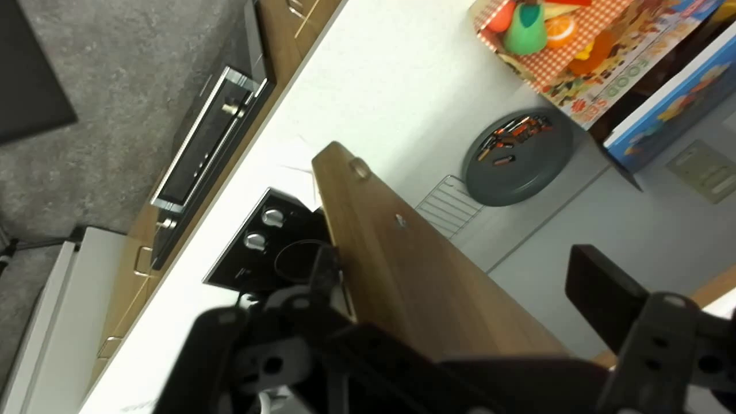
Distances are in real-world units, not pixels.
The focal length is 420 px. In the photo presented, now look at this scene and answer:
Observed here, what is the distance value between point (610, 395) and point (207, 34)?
1663 millimetres

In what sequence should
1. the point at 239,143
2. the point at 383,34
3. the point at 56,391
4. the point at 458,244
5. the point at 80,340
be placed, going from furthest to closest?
the point at 80,340
the point at 56,391
the point at 458,244
the point at 239,143
the point at 383,34

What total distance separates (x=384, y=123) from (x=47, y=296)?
64.14 inches

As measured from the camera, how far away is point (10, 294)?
206.4 cm

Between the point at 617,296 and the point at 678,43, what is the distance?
74.1 cm

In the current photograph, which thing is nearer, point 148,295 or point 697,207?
point 697,207

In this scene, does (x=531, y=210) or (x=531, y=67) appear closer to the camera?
(x=531, y=67)

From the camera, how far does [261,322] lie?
0.375 ft

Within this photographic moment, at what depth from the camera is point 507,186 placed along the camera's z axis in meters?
0.980

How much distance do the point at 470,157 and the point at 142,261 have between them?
994 mm

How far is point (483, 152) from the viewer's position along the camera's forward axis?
2.974 feet

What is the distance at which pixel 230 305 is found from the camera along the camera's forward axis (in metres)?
1.048

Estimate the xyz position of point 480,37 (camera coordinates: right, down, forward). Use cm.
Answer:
(17.0, -26.0, 64.3)

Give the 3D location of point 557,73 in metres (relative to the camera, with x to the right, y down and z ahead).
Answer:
(0.323, -0.230, 0.725)

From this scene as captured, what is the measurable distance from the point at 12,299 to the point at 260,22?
78.18 inches

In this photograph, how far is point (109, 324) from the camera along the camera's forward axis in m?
1.478

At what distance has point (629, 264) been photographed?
0.821 m

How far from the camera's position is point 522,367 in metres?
0.093

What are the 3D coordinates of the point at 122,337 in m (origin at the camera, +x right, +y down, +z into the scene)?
(-0.659, 0.347, 1.124)

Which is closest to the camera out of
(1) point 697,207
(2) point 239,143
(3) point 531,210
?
(1) point 697,207

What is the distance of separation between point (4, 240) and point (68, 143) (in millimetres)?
610

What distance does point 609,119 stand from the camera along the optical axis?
0.723 m

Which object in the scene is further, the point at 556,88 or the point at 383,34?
the point at 556,88
